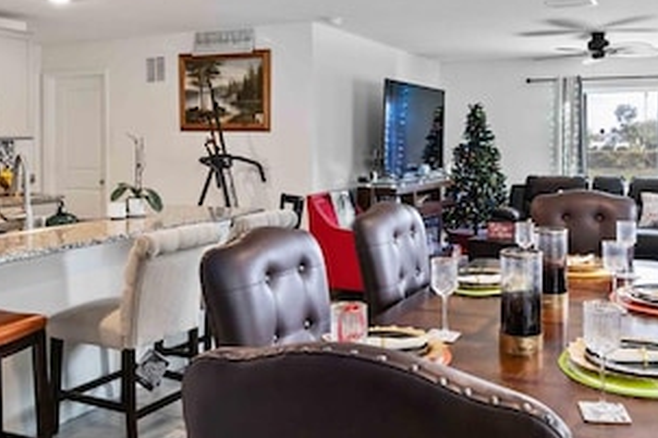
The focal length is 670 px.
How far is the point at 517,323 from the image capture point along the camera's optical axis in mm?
1759

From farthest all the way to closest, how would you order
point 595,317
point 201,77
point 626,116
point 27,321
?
point 626,116 → point 201,77 → point 27,321 → point 595,317

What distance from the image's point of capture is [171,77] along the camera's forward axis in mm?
6502

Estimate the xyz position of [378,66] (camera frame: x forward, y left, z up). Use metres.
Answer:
(7.02, -0.54, 1.63)

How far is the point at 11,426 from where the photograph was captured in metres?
3.22

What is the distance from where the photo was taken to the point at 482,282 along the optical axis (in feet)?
8.10

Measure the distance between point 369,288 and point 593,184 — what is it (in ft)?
17.6

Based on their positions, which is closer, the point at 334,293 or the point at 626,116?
the point at 334,293

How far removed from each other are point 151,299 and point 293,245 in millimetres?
1193

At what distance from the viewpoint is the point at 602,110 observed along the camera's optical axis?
801cm

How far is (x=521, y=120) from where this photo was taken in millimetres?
8369

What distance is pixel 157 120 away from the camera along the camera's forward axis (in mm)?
6653

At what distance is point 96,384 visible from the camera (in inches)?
129

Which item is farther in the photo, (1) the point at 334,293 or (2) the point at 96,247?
(1) the point at 334,293

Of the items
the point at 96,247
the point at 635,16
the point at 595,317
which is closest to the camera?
the point at 595,317

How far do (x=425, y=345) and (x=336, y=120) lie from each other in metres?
4.67

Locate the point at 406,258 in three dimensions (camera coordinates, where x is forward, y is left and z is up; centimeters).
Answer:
(261, -31, -14)

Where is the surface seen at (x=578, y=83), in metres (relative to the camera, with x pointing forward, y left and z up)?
(7.94, -3.09, 1.67)

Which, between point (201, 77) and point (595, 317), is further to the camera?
point (201, 77)

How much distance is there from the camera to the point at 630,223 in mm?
2685

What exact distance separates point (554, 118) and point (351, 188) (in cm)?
320

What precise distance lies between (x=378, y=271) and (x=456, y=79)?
6826 millimetres

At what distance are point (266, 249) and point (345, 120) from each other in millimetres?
4615
